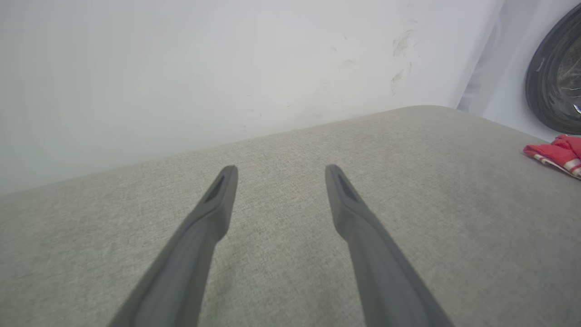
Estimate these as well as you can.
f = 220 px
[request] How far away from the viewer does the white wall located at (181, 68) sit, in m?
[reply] 0.361 m
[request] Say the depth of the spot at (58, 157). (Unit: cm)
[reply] 32.7 cm
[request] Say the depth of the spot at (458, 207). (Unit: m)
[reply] 0.194 m
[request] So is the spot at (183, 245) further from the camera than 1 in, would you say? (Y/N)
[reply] Y
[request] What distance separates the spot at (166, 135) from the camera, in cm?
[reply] 39.6 cm
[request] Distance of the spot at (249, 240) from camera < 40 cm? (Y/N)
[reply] Y
